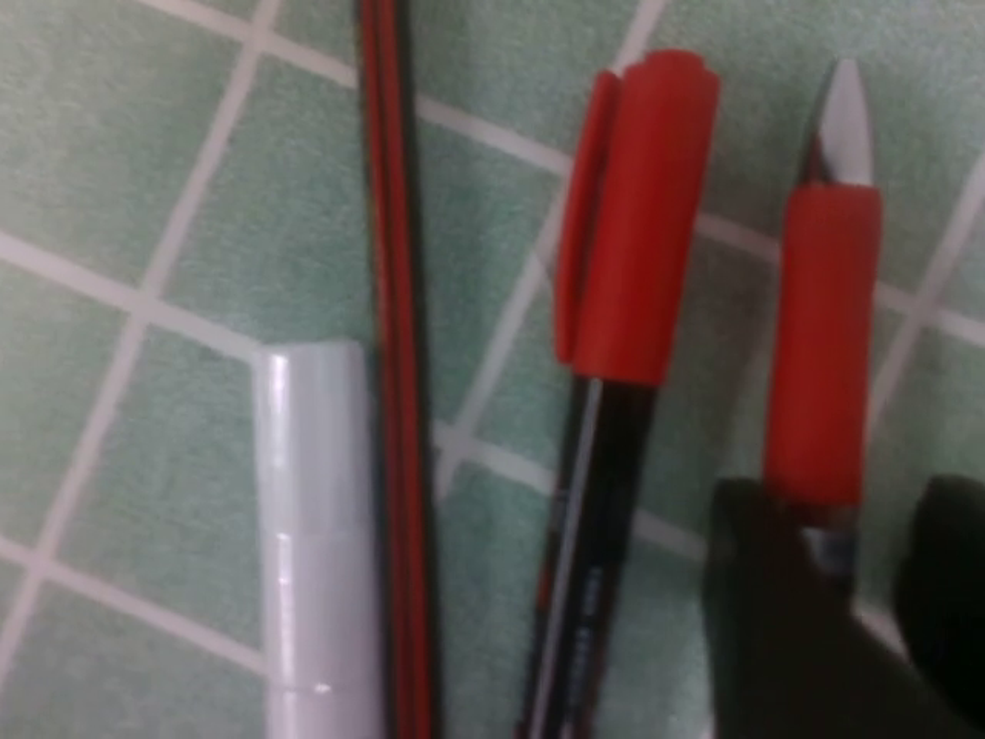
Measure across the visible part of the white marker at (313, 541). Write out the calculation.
Actual span ≈ 1.6 cm
Edge pixels: (259, 543), (377, 539)
Span in the image = sqrt((377 - 259)^2 + (543 - 539)^2) = 118 px
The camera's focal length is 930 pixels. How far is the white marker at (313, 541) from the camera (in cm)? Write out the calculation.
Depth = focal length * actual span / span in the image = 930 * 1.6 / 118 = 12.6 cm
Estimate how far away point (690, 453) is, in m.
0.13
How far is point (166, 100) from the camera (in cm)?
13.6
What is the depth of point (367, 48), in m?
0.13
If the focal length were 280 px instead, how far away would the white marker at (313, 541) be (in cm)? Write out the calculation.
Depth = focal length * actual span / span in the image = 280 * 1.6 / 118 = 3.8 cm
